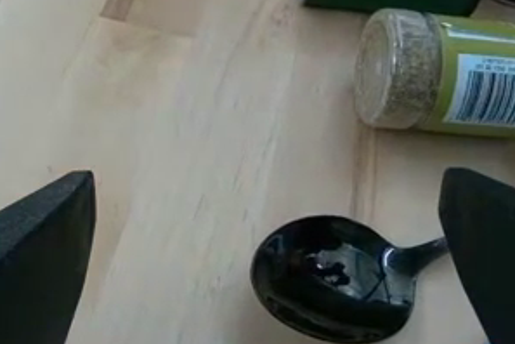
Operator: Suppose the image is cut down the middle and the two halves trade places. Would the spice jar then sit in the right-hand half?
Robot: No
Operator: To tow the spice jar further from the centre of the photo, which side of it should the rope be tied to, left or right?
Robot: Right
